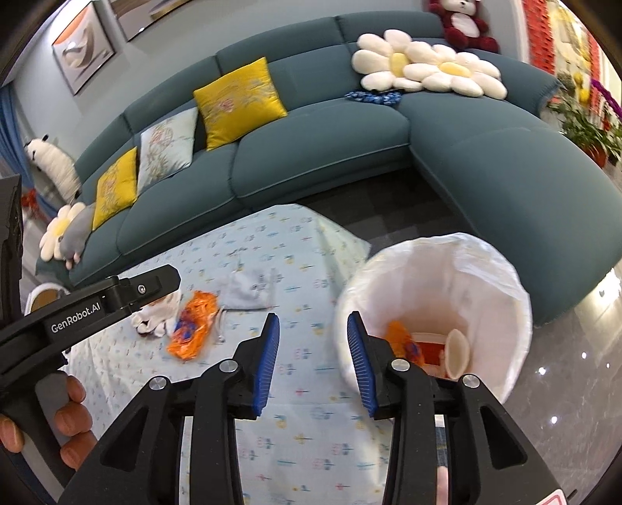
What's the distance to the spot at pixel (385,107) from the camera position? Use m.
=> I'd estimate 0.798 meters.
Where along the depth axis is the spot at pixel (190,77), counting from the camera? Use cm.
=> 95.2 centimeters or so.
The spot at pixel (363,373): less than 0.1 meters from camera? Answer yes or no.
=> Yes.
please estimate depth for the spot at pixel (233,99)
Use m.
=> 0.918 meters, roughly.
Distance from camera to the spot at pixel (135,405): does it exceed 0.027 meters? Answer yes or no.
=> Yes.
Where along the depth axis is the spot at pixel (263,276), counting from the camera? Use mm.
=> About 393 millimeters from the camera.
